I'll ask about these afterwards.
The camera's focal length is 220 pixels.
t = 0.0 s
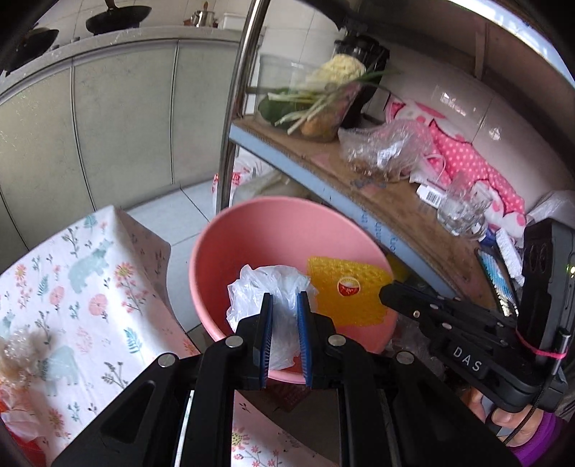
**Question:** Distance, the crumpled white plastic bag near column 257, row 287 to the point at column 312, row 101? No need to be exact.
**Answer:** 355 mm

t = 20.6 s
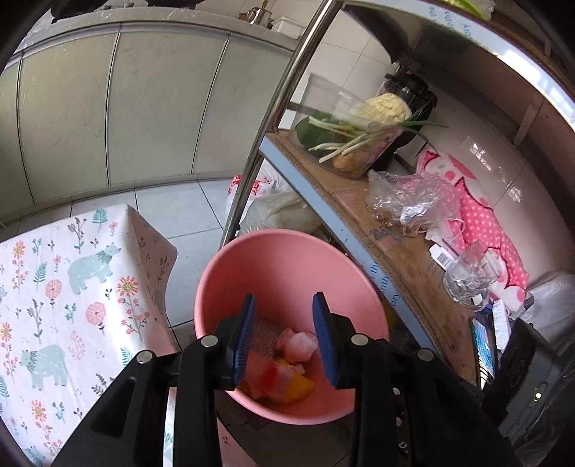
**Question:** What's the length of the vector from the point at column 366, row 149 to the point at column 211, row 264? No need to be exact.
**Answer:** 331 mm

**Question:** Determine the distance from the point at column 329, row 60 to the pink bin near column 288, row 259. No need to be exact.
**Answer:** 853 mm

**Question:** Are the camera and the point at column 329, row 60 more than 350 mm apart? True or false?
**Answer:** true

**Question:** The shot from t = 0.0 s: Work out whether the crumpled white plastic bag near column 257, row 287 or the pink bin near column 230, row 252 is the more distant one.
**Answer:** the pink bin

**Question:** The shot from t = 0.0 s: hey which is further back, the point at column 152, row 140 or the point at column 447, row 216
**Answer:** the point at column 152, row 140

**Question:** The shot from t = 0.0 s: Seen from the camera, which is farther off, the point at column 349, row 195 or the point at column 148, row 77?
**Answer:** the point at column 148, row 77

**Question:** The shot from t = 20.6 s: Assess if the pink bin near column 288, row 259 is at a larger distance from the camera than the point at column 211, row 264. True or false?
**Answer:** true

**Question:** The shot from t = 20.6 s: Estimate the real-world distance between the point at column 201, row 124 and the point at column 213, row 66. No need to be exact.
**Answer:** 249 mm

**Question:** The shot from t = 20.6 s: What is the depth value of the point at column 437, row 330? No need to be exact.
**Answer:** 238 mm

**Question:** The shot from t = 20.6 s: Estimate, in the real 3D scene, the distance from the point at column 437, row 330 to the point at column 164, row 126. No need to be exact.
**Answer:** 977 mm

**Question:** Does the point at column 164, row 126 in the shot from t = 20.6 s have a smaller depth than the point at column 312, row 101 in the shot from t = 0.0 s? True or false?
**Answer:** false

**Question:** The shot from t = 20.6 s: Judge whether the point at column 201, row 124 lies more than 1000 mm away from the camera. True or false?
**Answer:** false

